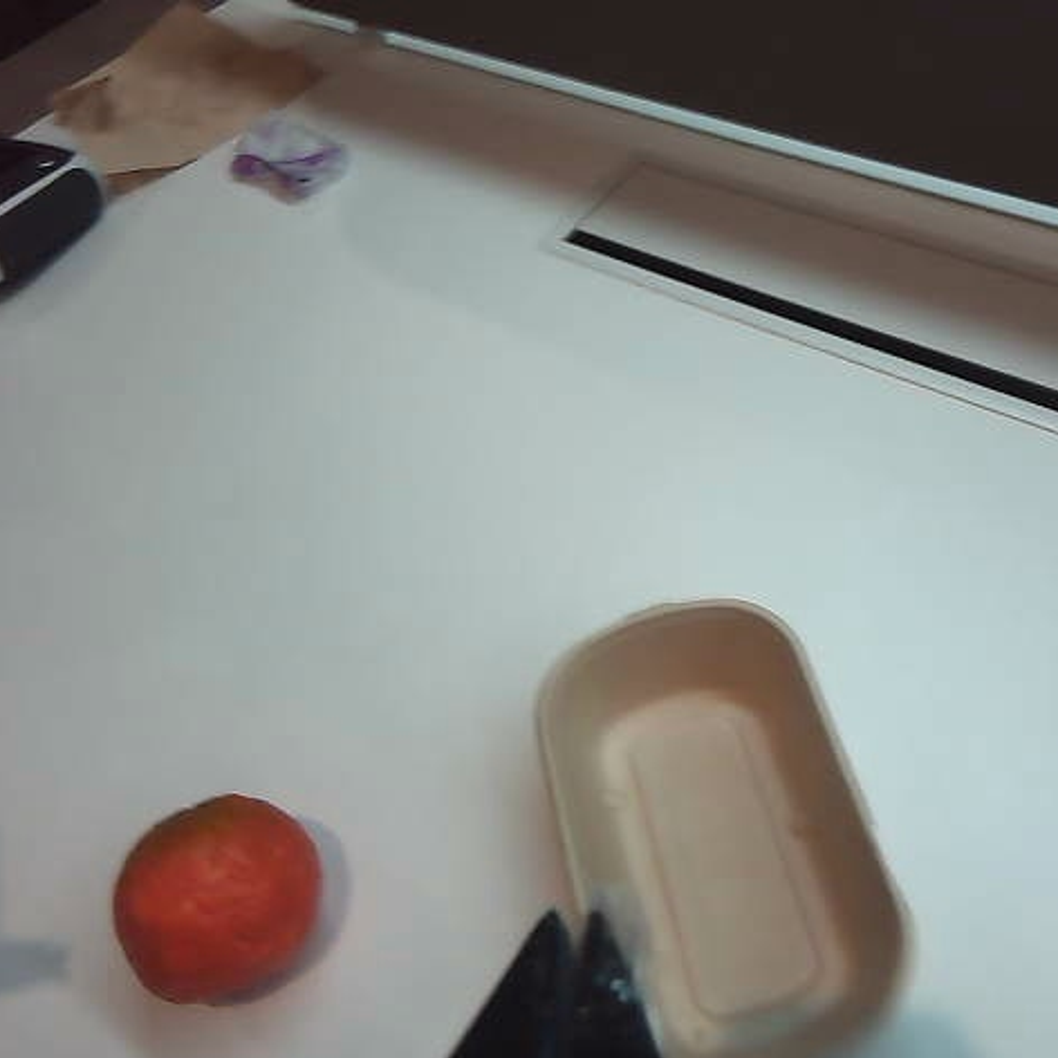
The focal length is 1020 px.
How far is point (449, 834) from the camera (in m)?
0.443
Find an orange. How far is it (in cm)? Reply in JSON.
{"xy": [218, 886], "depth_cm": 36.9}
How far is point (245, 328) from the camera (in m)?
0.667
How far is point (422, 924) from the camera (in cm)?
42.1
